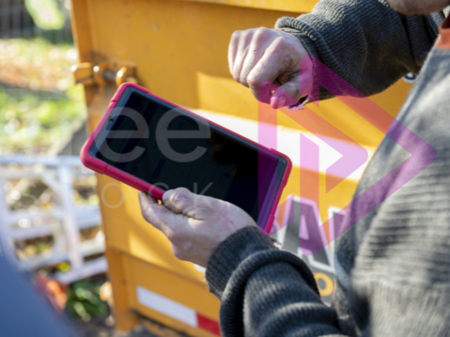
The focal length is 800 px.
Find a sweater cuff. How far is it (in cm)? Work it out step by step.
Position in the image: (234, 255)
Endpoints: (207, 283), (260, 232)
Size in pixels = sqrt((260 - 207)**2 + (283 - 232)**2) = 74 px
True size ~ 8.4 cm
Depth = focal length * true size / size in pixels = 800 * 8.4 / 74 = 90.8 cm
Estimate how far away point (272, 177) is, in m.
1.09
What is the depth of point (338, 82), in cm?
113.6
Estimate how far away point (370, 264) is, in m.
0.82
